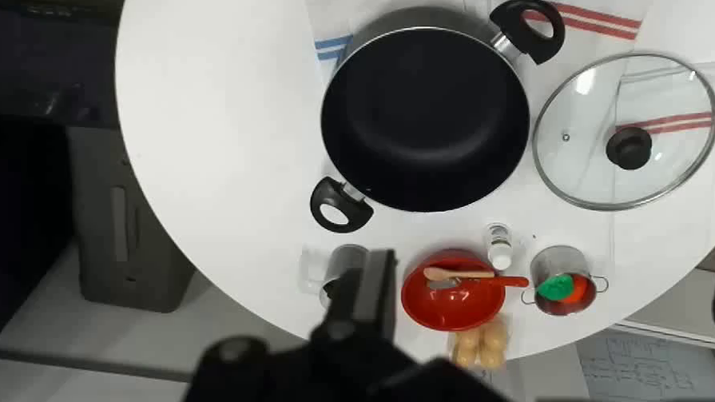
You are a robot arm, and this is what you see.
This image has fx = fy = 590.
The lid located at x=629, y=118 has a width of 25 cm.
